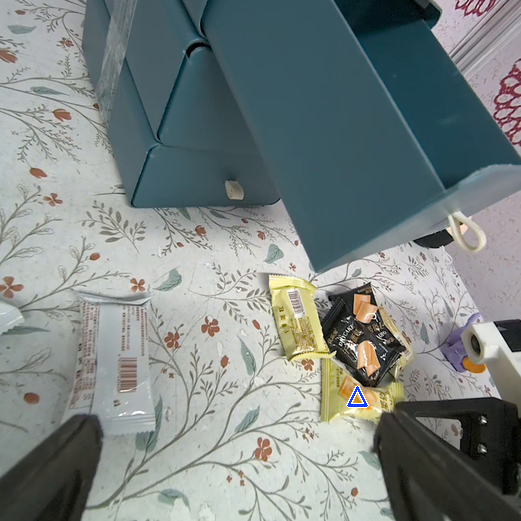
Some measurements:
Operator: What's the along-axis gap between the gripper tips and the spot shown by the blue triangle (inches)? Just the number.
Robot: 5.2
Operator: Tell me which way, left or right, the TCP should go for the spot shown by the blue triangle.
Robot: right
